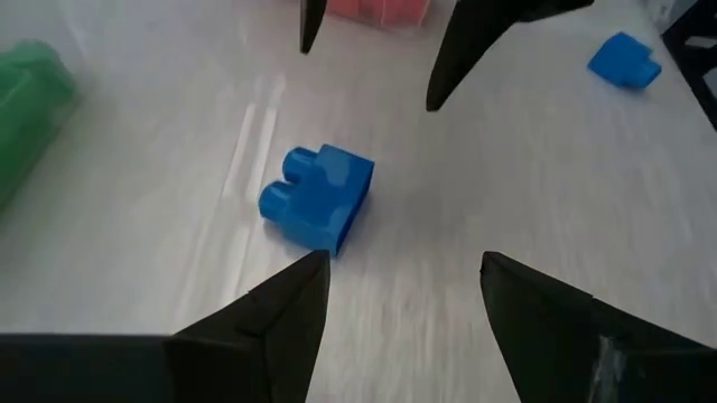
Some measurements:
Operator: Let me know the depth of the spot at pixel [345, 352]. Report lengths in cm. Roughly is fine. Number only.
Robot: 21
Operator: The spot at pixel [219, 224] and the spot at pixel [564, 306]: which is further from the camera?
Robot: spot at pixel [219, 224]
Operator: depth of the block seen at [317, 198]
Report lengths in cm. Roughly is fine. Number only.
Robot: 22
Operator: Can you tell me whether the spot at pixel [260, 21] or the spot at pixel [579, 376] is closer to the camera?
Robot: spot at pixel [579, 376]
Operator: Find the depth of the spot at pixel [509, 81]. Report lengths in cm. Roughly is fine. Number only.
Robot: 35
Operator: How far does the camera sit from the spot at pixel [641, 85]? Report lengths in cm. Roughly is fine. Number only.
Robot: 36
